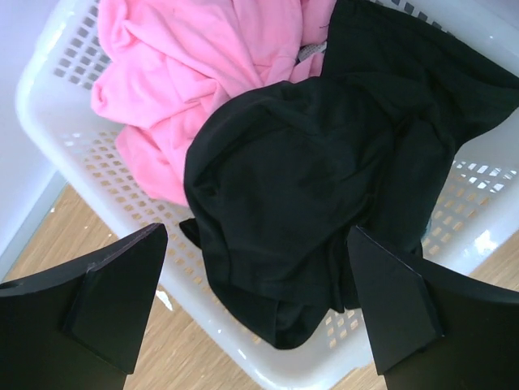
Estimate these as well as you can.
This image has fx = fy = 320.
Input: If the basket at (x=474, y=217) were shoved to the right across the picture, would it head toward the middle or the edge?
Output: the edge
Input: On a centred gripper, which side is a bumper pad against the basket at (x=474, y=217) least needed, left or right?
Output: left
